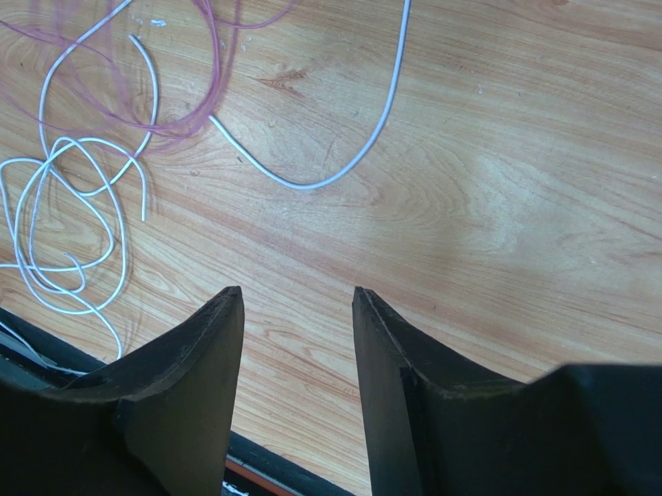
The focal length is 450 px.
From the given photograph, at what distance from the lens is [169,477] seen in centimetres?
6.8

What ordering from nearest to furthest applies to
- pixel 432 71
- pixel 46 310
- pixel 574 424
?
1. pixel 574 424
2. pixel 432 71
3. pixel 46 310

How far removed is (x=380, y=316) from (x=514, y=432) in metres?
0.069

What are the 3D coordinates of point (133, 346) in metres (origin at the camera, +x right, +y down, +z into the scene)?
(-0.125, 0.062, 0.272)

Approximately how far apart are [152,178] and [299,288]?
4.01 inches

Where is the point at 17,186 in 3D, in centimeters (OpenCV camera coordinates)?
(-19.9, -3.9, 26.6)

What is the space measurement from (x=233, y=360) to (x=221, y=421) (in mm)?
21

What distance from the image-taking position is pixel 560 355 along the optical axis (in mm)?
206

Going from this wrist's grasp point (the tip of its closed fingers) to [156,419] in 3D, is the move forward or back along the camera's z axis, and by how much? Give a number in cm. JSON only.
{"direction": "back", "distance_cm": 8.9}

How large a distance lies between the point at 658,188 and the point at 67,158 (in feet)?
0.958

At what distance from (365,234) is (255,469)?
17.2 cm

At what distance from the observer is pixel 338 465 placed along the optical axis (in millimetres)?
253

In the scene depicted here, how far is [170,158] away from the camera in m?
0.232

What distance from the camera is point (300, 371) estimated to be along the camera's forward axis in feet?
0.801

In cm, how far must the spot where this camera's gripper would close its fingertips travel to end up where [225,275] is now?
10.3

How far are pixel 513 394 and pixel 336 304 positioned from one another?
0.187 meters

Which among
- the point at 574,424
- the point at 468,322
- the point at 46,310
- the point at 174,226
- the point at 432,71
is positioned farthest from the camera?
the point at 46,310

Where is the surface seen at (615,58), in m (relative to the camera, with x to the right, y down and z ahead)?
(0.106, -0.071, 0.173)

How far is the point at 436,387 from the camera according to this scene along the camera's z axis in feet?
0.217

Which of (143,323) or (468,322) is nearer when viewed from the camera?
(468,322)

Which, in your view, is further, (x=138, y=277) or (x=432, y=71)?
(x=138, y=277)

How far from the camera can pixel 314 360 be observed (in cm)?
24.0

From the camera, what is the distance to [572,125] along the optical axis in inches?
7.17

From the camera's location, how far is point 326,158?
8.30 inches

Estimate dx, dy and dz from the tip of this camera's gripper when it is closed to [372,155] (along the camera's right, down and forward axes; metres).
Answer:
(0.031, -0.059, 0.056)

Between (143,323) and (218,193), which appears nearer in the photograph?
(218,193)

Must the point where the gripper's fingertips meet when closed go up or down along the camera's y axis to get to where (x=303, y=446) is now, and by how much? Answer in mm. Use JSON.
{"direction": "down", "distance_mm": 98}
